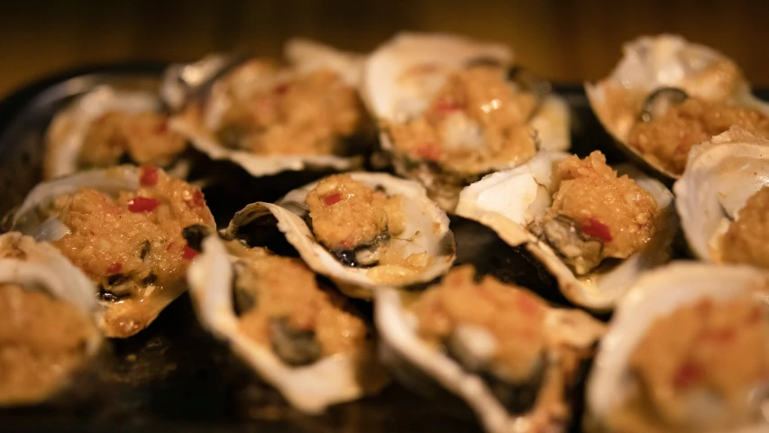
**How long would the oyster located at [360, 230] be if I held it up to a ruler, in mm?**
83

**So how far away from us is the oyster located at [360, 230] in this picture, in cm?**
34.1

